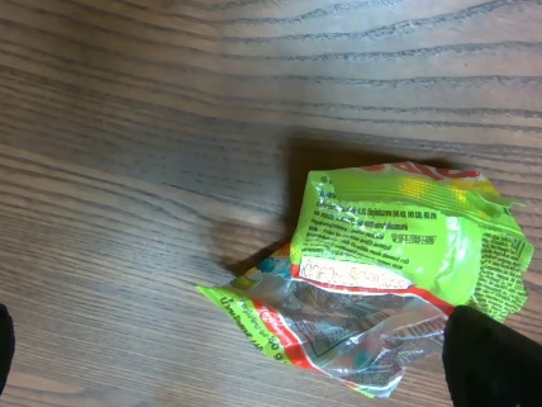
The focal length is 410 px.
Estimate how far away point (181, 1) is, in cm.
17.9
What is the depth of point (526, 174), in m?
0.200
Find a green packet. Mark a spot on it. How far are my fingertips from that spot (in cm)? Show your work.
Where the fingertips would meet: pixel (219, 328), depth ~ 9.5 cm
Green packet: pixel (399, 269), depth ~ 16.8 cm
Forward = object depth - fingertip depth = 16.8 - 9.5 = 7.3 cm
Right of the fingertips ~ 7.3 cm
Down from the fingertips ~ 0.2 cm
Total distance = sqrt(forward**2 + right**2 + down**2) = sqrt(7.3**2 + 7.3**2 + 0.2**2) = 10.3 cm
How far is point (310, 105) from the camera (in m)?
0.194
